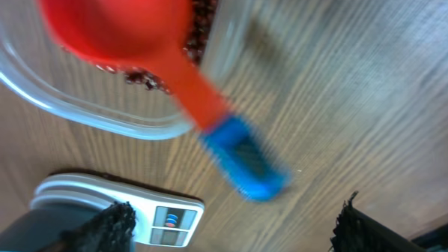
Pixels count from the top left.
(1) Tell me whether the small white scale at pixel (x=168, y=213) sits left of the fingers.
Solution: yes
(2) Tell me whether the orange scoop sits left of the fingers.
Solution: yes
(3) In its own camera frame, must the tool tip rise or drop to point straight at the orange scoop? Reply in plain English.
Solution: It has to go up to point at the orange scoop.
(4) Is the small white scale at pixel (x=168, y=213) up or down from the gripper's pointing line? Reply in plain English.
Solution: In the gripper frame, the vertical direction toward the small white scale at pixel (x=168, y=213) is down.
